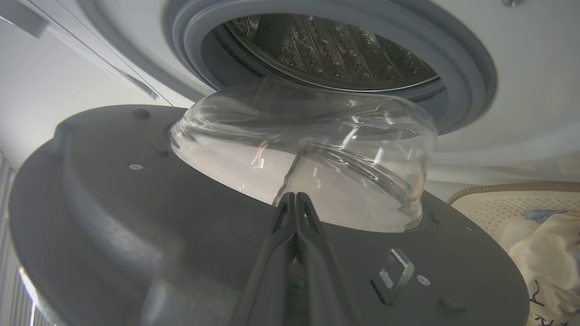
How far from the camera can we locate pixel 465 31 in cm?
12.1

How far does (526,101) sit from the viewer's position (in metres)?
0.167

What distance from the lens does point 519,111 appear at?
0.602ft

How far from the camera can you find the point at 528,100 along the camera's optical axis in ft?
0.539

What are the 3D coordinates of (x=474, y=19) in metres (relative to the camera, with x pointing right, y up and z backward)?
(0.099, 0.085, -0.113)

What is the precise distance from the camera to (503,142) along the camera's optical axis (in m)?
0.254

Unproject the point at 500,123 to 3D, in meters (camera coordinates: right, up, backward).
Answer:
(0.213, 0.057, -0.217)

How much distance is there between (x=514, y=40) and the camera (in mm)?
117

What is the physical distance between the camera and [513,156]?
275 millimetres

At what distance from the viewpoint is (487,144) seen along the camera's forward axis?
0.271 meters

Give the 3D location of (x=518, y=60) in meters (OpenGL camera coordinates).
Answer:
(0.142, 0.074, -0.130)

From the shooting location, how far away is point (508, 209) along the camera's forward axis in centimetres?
34.9
